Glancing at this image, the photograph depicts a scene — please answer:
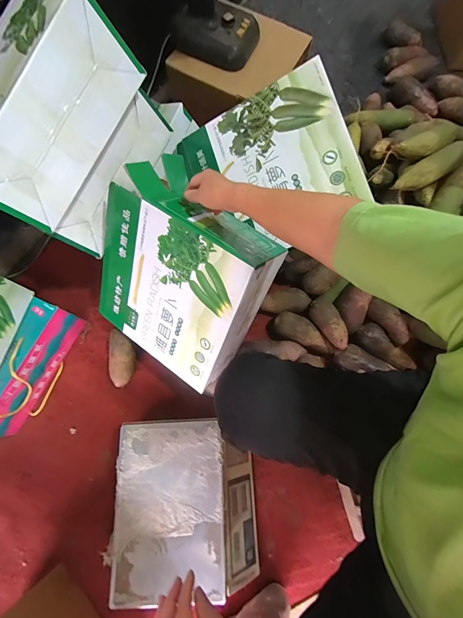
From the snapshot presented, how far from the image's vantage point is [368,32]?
1127mm

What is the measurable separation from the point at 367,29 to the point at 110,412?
1.710m

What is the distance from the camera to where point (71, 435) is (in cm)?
72.5

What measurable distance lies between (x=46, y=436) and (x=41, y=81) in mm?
773

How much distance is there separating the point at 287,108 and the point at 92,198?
1.508 ft

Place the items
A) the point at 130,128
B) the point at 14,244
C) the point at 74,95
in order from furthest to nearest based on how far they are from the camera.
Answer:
the point at 14,244 > the point at 130,128 > the point at 74,95

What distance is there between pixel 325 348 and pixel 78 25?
31.25 inches

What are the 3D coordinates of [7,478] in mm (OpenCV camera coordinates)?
(-571, 430, 703)

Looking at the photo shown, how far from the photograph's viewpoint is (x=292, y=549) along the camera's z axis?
2.117 feet

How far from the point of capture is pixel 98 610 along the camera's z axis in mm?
622

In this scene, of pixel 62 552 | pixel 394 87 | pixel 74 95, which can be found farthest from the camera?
pixel 394 87

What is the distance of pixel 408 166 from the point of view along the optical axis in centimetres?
68.4

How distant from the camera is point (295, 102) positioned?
0.587 m

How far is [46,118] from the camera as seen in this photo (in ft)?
1.479

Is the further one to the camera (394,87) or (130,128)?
(394,87)

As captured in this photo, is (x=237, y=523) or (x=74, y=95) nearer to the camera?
(x=74, y=95)

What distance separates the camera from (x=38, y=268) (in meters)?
0.904

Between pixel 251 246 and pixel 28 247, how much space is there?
773mm

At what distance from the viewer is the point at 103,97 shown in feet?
1.605

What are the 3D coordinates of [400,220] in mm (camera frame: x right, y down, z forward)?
(155, -81, 253)

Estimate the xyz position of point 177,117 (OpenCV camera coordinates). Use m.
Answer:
(-0.134, -0.474, 0.685)

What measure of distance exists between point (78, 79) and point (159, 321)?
0.451m

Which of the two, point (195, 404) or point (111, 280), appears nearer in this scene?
point (111, 280)
